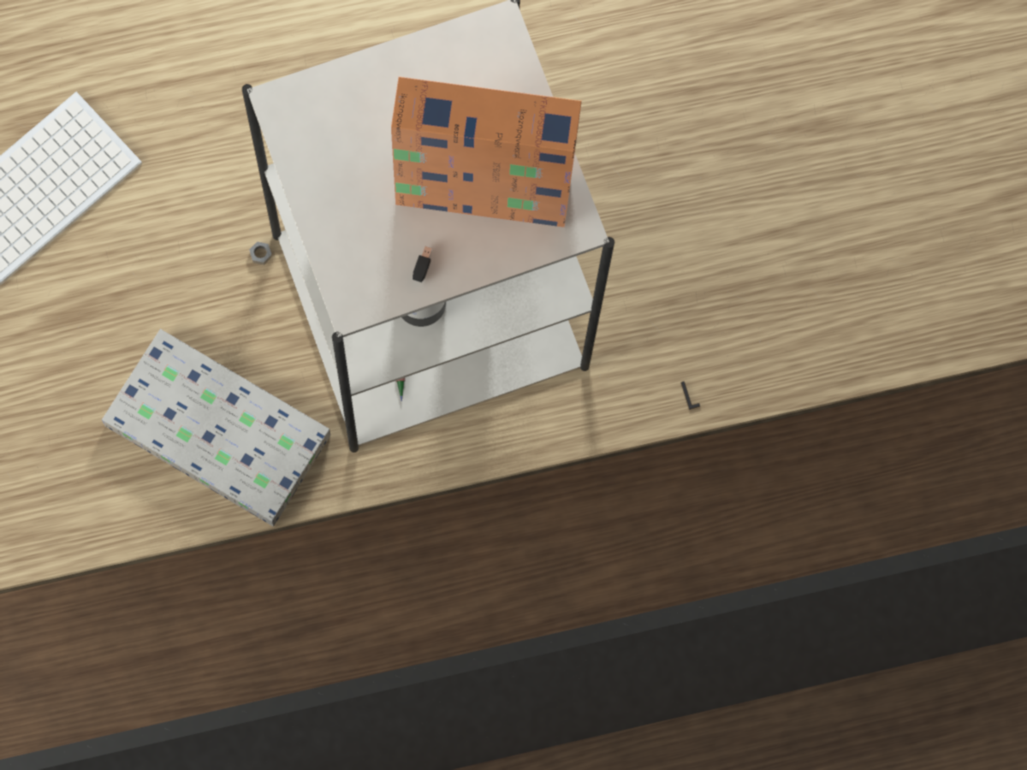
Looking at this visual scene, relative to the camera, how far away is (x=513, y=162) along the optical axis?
3.087 meters

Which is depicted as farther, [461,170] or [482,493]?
[482,493]

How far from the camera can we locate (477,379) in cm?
386.6

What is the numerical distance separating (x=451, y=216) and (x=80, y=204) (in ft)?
2.562

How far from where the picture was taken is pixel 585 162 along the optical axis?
155.29 inches

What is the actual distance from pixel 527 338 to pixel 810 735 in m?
0.870

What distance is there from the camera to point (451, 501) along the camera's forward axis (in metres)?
4.452

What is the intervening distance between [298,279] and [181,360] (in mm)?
189

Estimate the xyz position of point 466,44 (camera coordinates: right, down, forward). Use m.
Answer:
(-0.052, -0.378, 3.343)

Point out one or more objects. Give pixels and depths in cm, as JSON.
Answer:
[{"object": "nut", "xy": [258, 246], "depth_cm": 390.0}, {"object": "box", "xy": [483, 151], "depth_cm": 306.3}]

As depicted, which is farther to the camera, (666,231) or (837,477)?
(837,477)

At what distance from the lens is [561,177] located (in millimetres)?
3118

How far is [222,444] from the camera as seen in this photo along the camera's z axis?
381.0 centimetres

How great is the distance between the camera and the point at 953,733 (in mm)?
4392

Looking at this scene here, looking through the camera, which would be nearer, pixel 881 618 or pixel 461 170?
pixel 461 170

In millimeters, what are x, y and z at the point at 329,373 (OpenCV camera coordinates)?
(-236, -15, 3863)

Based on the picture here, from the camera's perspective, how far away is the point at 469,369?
3868 mm

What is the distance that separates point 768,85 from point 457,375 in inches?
22.46
